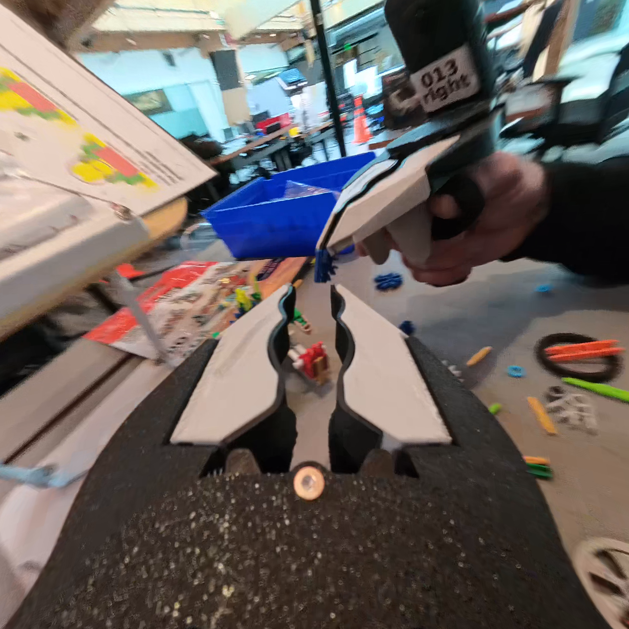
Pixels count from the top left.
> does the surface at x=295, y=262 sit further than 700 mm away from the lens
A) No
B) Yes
A) No
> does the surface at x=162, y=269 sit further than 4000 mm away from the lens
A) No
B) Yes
A) No
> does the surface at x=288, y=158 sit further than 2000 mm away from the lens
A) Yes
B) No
A) Yes
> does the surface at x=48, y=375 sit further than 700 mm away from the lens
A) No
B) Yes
A) No
